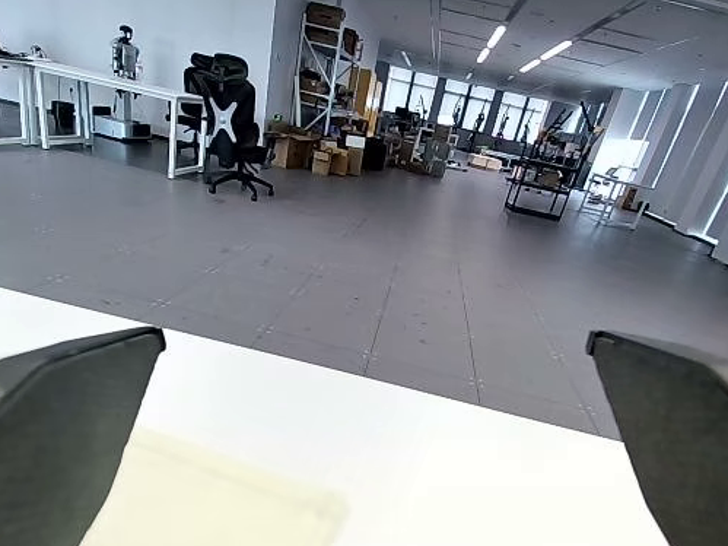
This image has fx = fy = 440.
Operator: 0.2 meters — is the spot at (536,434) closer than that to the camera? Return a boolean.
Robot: False
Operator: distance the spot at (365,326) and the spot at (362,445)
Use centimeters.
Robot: 165.1
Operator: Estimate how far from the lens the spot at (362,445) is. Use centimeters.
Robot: 37.3
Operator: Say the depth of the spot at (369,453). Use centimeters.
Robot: 36.7
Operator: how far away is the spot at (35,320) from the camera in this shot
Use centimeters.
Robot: 45.7
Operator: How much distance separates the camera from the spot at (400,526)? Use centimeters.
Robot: 30.4
